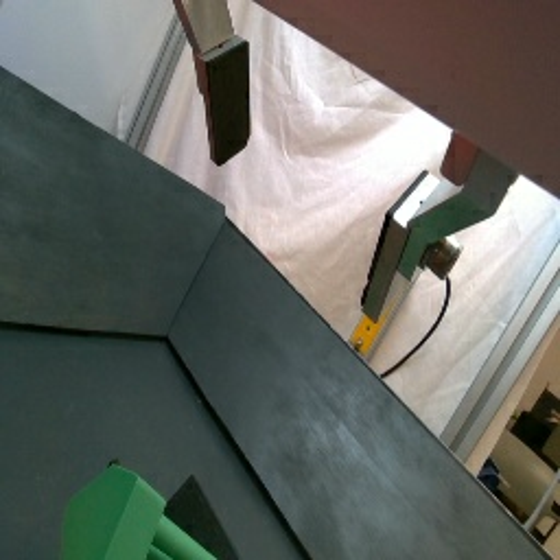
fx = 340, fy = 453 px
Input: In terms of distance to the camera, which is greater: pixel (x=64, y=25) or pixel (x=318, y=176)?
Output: pixel (x=64, y=25)
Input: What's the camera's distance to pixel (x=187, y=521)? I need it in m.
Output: 0.291
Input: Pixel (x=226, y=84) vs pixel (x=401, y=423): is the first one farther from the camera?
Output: no
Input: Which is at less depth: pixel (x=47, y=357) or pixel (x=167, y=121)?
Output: pixel (x=47, y=357)
